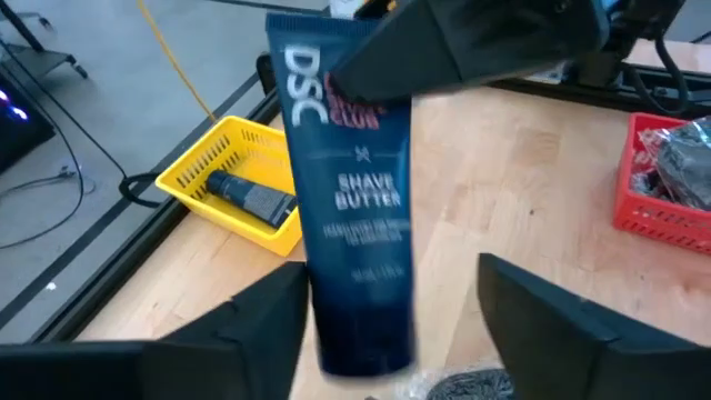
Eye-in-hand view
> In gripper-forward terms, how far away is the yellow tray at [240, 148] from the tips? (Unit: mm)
319
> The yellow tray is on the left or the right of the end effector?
left
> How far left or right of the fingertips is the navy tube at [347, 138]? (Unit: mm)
13 to the left
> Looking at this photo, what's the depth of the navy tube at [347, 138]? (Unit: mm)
100
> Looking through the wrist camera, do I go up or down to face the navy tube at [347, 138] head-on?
up
